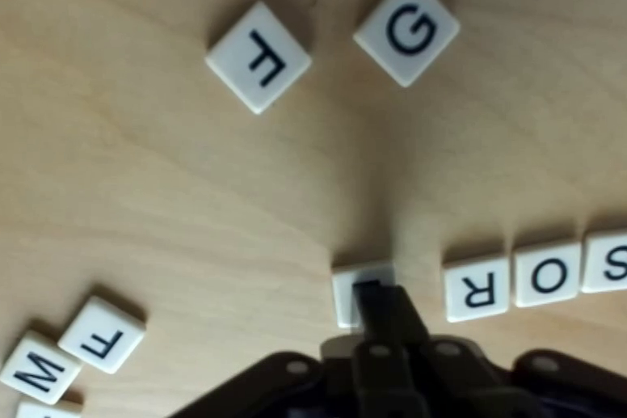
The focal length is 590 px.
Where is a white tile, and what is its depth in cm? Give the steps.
Position in the image: (259, 60)
Edge pixels: (230, 29), (288, 87)
Span in pixels = √((288 − 230)² + (87 − 29)²) = 82 px
Real span ≈ 1.9 cm
Depth = focal length × real span ÷ span in pixels = 590 × 1.9 ÷ 82 = 13.7 cm
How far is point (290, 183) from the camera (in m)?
0.158
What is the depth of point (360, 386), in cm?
11.1
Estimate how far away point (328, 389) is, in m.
0.123
